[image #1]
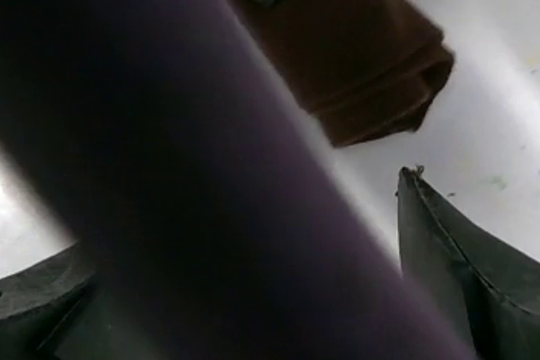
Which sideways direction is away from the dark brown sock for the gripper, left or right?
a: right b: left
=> b
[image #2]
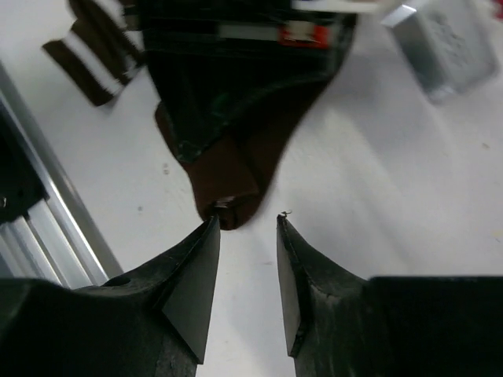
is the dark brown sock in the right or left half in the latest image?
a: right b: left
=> b
